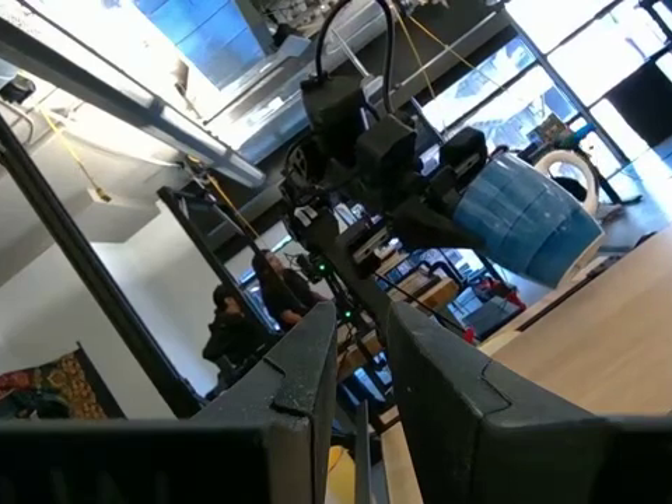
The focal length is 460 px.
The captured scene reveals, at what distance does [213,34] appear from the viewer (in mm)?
2710

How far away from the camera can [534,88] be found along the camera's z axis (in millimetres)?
3796

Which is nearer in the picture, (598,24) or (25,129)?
(25,129)

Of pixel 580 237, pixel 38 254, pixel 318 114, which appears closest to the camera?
pixel 580 237

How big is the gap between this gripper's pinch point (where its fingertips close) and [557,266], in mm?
305

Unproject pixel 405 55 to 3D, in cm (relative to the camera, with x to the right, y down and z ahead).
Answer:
(58.5, -166.3, 384.9)

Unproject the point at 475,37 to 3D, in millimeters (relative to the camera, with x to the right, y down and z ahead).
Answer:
(1152, -1778, 3764)

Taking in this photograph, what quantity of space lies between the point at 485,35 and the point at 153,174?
2.905 m

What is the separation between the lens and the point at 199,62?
2.801 metres

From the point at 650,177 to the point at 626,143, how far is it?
350 millimetres

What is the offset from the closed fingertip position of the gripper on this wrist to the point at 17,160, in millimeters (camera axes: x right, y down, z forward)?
(-457, -148, 520)

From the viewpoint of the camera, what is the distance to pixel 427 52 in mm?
3814

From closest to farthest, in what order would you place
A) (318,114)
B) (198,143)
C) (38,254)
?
(318,114)
(198,143)
(38,254)

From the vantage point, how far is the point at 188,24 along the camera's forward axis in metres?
2.562

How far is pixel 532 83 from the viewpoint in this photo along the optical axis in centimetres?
379.7

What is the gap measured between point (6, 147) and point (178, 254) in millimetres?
3183

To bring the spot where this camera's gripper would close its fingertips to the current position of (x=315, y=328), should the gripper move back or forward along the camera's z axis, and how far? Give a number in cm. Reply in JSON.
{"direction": "back", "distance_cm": 2.1}

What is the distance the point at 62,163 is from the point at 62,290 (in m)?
1.002

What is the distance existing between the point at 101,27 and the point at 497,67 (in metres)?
3.006

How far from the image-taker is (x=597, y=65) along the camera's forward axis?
12.250ft

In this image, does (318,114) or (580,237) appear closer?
(580,237)

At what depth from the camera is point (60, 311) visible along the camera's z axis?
3226 millimetres

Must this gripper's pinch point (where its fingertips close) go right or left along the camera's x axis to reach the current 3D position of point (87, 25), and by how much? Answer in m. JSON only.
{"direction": "left", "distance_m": 1.241}

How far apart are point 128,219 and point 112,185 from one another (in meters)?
0.487

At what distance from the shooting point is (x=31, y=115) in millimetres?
2389

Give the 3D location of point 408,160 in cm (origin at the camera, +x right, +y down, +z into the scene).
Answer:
(6.6, -8.4, 41.9)

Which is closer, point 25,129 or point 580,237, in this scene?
point 580,237
